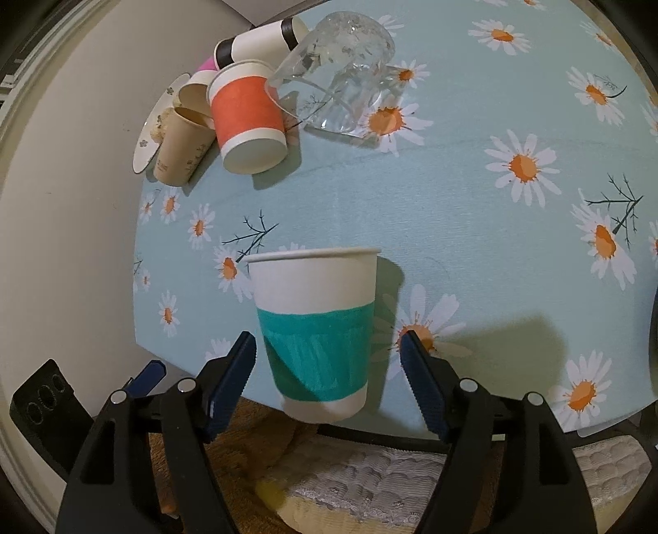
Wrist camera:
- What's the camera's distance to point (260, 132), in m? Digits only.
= 0.161
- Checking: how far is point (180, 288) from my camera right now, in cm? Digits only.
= 27.5
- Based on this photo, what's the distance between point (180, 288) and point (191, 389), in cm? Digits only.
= 24.4
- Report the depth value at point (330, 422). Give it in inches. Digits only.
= 4.8
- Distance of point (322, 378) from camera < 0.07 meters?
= Nope
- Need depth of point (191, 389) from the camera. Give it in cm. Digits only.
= 7.2
